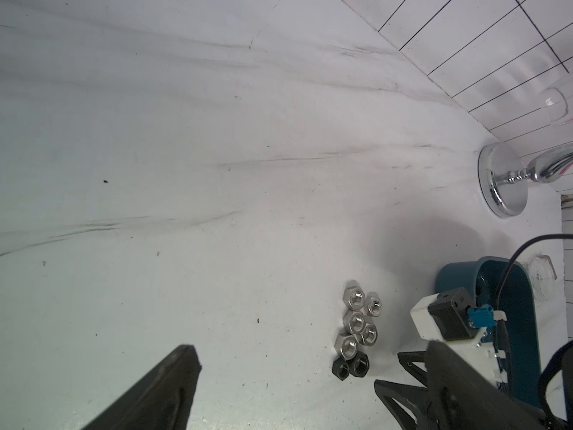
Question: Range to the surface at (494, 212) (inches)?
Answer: Maybe 17.9 in.

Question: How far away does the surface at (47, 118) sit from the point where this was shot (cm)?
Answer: Looks like 20.0 cm.

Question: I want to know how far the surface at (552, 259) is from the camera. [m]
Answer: I'd estimate 0.538 m.

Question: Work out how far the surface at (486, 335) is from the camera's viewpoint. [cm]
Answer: 21.3 cm from the camera.

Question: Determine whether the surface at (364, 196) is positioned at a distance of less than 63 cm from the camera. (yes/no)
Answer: yes

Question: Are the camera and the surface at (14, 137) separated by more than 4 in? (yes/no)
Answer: yes

